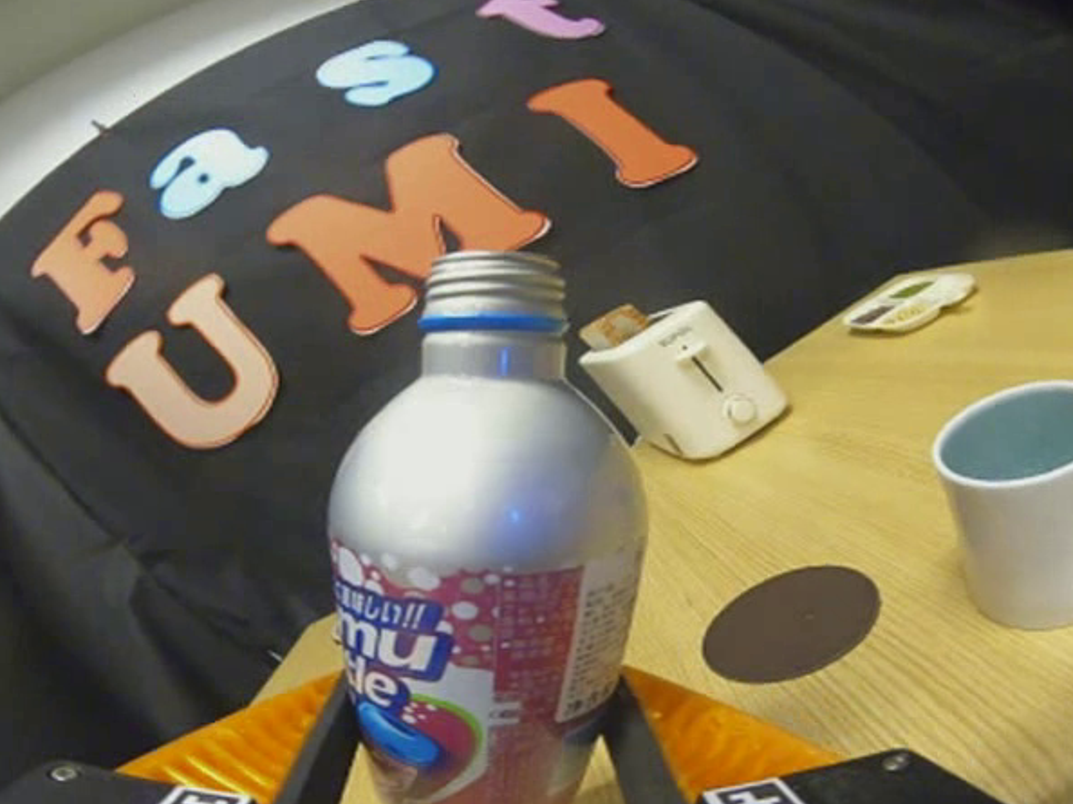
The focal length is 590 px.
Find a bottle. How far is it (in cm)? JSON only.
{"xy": [486, 557], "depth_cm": 9.4}
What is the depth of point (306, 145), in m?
0.713
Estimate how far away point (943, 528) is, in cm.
20.5
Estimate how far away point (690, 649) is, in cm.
27.4
